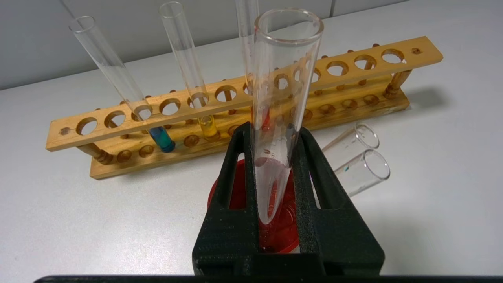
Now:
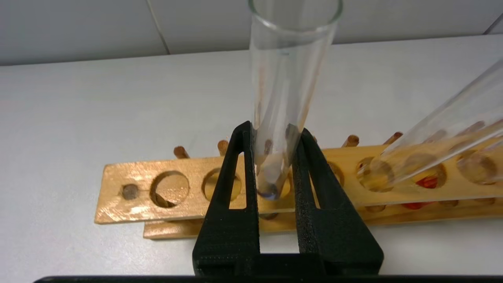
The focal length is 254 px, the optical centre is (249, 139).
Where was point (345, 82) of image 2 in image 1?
[226, 65]
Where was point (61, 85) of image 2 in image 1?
[24, 100]
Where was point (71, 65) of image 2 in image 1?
[30, 85]
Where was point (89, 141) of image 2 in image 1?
[47, 133]
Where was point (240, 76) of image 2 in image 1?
[153, 73]
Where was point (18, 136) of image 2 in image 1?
out of view
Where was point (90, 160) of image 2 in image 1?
hidden
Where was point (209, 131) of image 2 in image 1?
hidden
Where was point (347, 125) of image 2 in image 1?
hidden
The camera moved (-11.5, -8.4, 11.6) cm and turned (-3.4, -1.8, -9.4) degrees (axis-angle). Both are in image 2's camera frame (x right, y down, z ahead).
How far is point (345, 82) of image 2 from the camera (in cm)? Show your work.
Match in image 1: (226, 65)
Lens distortion: small
Without the rotation = (226, 65) rotated by (3.4, 1.8, 9.4) degrees = (247, 46)
Disparity in x = 247 − 345 = -98 px
Pixels from centre = 247 − 249 = -2 px
Depth = (focal length × move right − pixels from centre × move ahead) / disparity = (254 × (-11.5) − (-2) × 11.6) / (-98) = (-2921 − (-23.2)) / (-98) = -2897.8 / (-98) = 29.6 cm
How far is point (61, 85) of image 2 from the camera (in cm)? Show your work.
Match in image 1: (24, 100)
Lens distortion: small
Without the rotation = (24, 100) rotated by (3.4, 1.8, 9.4) degrees = (45, 50)
Disparity in y = 50 − 85 = -35 px
Pixels from centre = 50 − 139 = -89 px
Depth = (focal length × move down − pixels from centre × move ahead) / disparity = (254 × (-8.4) − (-89) × 11.6) / (-35) = (-2133.6 − (-1032.4)) / (-35) = -1101.2 / (-35) = 31.5 cm
